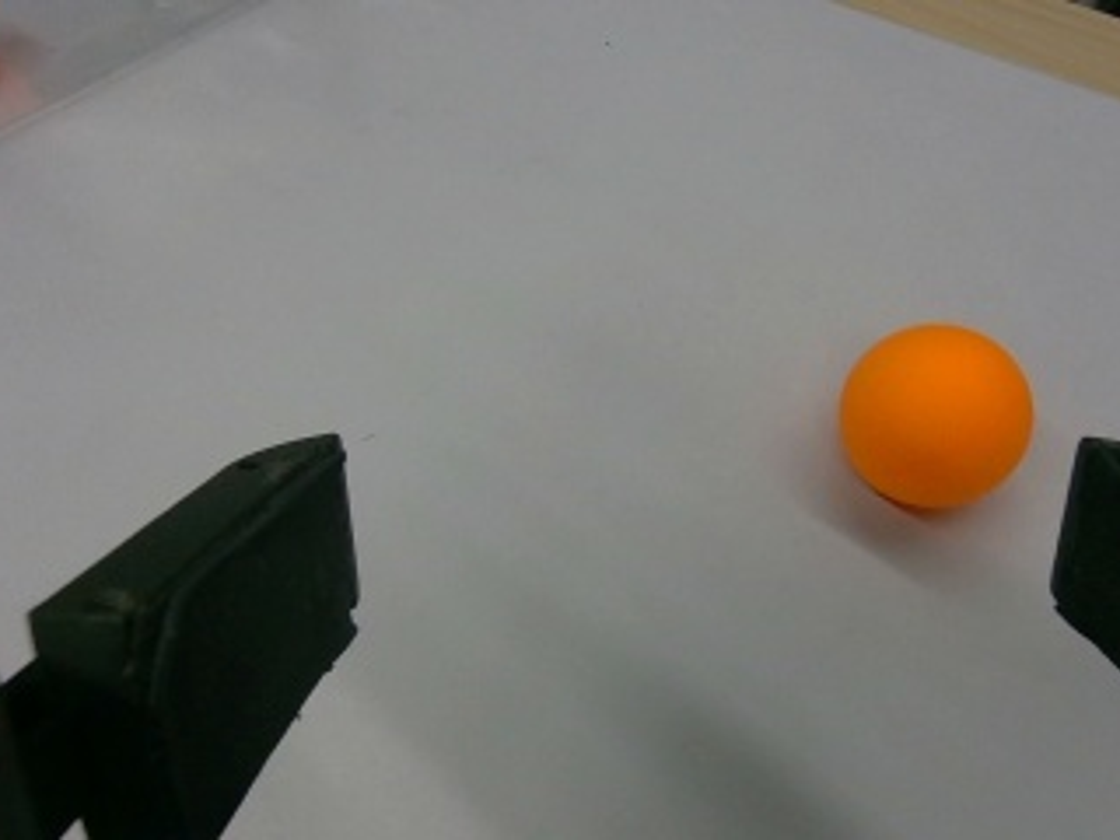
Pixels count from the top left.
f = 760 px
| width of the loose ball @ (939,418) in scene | 0.04 metres. |
